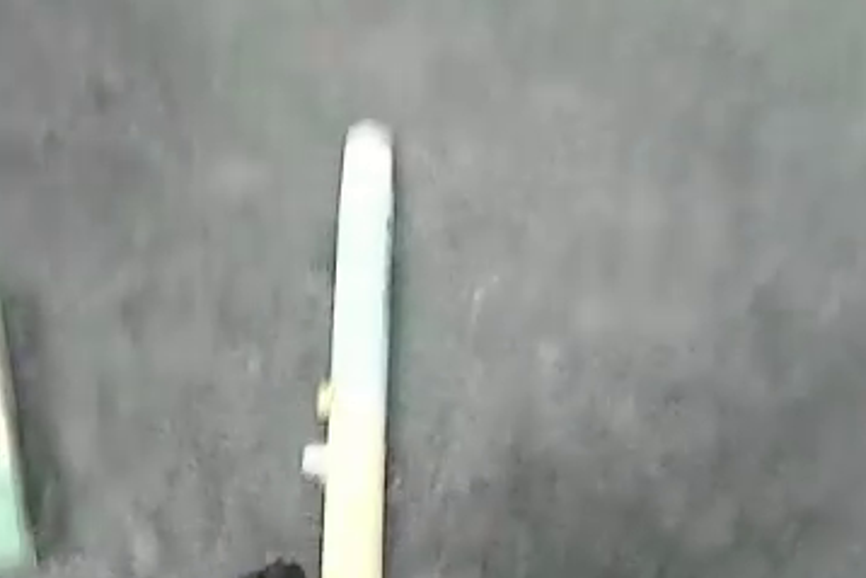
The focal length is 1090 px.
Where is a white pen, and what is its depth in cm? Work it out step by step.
Pixel: (351, 453)
Edges: (303, 458), (385, 460)
Apparent size = √((385 − 303)² + (460 − 458)²) = 82 px
Actual size ≈ 1.8 cm
Depth = focal length × actual size ÷ apparent size = 1090 × 1.8 ÷ 82 = 23.9 cm
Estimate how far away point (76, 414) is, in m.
0.235
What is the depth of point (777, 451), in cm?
25.2
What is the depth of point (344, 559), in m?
0.227
